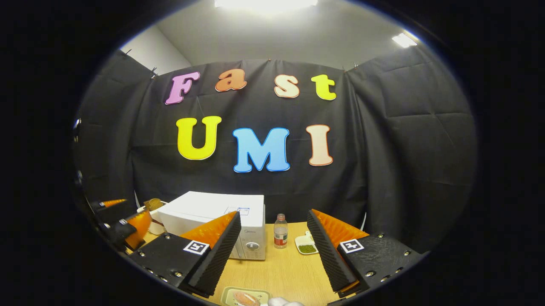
Depth of pixel <228, 60> from the viewer?
(A) 91 cm
(B) 23 cm
(C) 36 cm
(D) 57 cm
Answer: A
What is the distance between the camera and pixel <276, 69>?
(A) 150 cm
(B) 88 cm
Answer: B
I need the actual distance from pixel <215, 155> to pixel <208, 206>, not the on-screen one.
(A) 192 cm
(B) 20 cm
(C) 90 cm
(D) 43 cm
Answer: D
Tell me how far into the scene pixel <254, 122> sits, measured from the camera.
(A) 48 cm
(B) 16 cm
(C) 83 cm
(D) 28 cm
Answer: C
Distance of pixel <228, 60> relative to pixel <213, 106>?
(A) 30 cm
(B) 91 cm
(C) 44 cm
(D) 63 cm
Answer: D
Range to pixel <208, 206>?
(A) 202 cm
(B) 46 cm
(C) 426 cm
(D) 96 cm
Answer: B
